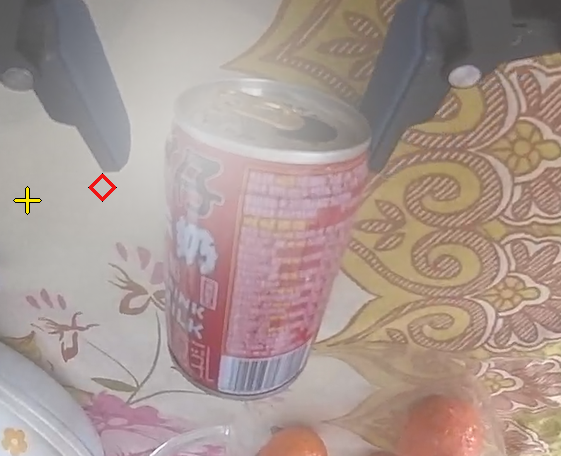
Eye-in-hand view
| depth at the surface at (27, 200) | 15.9cm |
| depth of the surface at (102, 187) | 15.1cm |
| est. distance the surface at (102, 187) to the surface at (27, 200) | 4.0cm |
